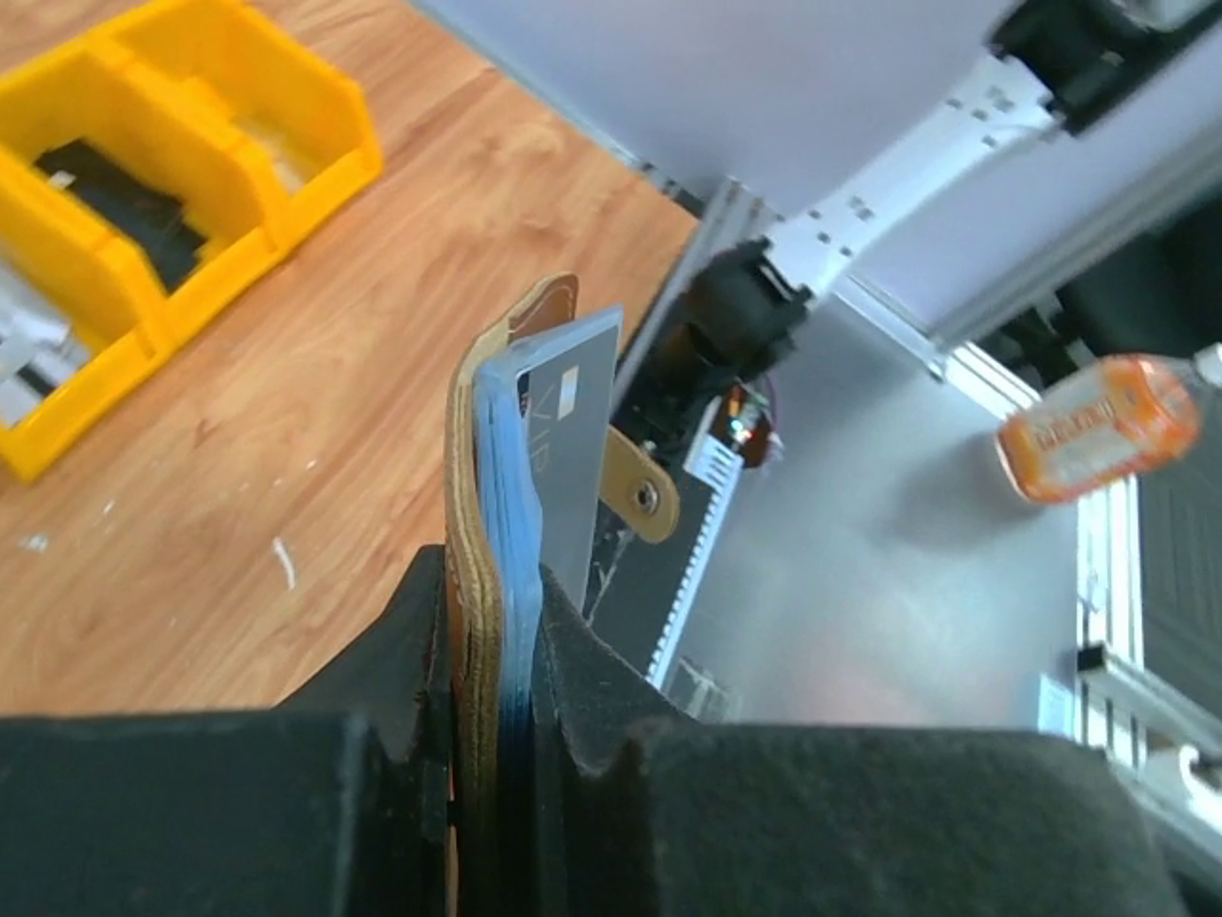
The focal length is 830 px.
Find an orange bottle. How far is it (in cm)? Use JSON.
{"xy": [1114, 421], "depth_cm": 73.8}
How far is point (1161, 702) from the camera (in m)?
0.744
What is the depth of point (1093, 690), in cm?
74.5
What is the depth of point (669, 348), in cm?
66.5
